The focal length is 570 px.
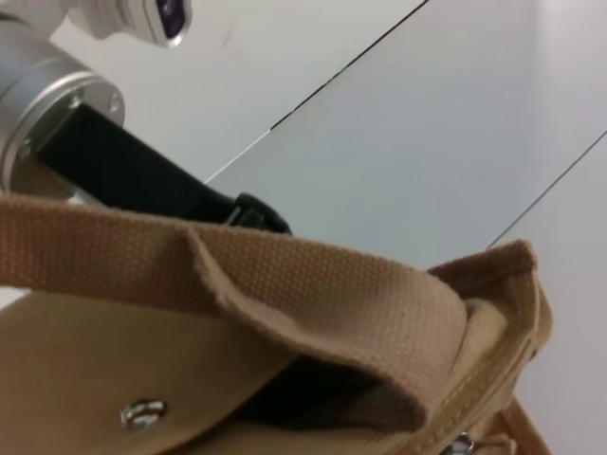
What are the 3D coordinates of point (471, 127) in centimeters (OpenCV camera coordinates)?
(21.8, -13.7, 77.6)

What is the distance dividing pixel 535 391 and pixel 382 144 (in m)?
0.390

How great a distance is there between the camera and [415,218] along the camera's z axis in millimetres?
718

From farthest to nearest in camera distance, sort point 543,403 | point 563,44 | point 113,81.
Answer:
point 563,44
point 113,81
point 543,403

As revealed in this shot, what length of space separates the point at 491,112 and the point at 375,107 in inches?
6.63

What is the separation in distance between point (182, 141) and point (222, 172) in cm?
9.2

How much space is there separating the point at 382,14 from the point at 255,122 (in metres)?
0.274

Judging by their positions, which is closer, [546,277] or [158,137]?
[546,277]

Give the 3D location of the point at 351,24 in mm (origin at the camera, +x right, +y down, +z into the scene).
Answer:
(64, -317, 893)

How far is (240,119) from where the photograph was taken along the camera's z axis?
847mm

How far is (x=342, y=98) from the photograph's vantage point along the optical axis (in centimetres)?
89.2

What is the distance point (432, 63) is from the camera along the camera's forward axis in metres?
0.875

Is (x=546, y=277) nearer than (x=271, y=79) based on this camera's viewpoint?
Yes

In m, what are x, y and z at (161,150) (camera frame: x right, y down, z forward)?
(-0.204, -0.108, 0.792)

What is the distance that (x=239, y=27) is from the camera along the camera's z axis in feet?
2.565

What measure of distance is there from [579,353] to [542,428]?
85mm

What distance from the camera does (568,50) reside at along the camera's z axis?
80.4cm

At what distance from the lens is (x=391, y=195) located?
0.751 m

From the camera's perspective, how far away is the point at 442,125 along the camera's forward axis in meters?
0.795

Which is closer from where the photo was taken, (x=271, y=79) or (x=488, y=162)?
(x=488, y=162)

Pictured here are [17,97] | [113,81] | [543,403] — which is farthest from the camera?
[113,81]

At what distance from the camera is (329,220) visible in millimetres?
758

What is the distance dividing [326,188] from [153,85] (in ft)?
0.865
